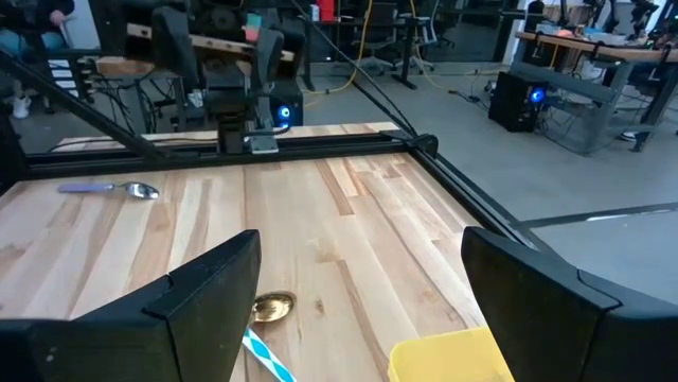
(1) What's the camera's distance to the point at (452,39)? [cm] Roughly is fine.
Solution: I'd say 531 centimetres.
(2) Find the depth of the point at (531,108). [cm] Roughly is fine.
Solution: Around 327 centimetres.
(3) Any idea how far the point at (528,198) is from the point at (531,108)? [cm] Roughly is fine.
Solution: Around 140 centimetres.
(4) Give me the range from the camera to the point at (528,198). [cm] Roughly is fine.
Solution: Maybe 231 centimetres.
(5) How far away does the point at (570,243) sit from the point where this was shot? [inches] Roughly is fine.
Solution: Roughly 75 inches.
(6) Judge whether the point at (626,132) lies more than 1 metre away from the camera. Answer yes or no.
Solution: yes
